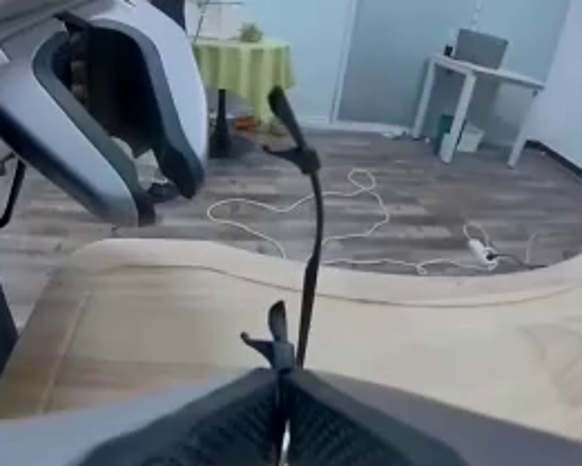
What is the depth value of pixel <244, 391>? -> about 101 millimetres
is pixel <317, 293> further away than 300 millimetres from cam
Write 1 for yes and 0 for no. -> 0
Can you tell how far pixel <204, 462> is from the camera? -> about 71 millimetres
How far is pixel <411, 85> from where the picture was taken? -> about 2801 millimetres
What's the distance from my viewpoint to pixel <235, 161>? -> about 2166 millimetres
